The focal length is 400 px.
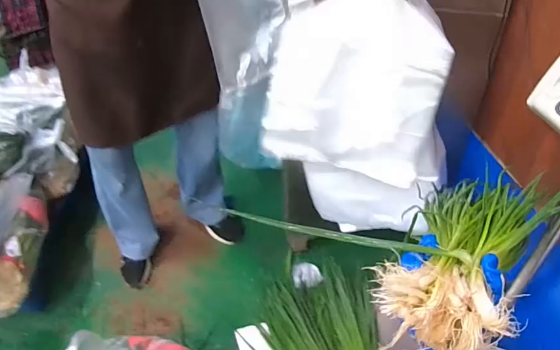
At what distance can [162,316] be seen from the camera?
1093 mm

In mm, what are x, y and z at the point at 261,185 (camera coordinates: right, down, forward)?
(-67, 38, 1497)

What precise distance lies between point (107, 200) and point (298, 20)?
0.73 m

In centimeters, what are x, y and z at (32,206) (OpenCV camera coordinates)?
(-74.8, 8.3, 103.1)

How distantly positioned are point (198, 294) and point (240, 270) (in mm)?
162

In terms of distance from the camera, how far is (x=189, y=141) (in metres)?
1.07

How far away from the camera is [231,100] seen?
2.992 ft

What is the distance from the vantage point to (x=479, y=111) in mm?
932

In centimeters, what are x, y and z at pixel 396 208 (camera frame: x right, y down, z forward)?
(23.8, 6.8, 79.7)

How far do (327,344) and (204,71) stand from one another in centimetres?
66.3

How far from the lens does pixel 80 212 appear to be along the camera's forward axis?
1.30 m

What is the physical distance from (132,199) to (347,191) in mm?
591

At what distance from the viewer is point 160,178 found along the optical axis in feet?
5.00

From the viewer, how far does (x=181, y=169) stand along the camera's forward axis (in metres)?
1.16

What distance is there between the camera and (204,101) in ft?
3.11

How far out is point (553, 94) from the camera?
466 millimetres

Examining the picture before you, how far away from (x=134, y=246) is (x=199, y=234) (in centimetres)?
25.2
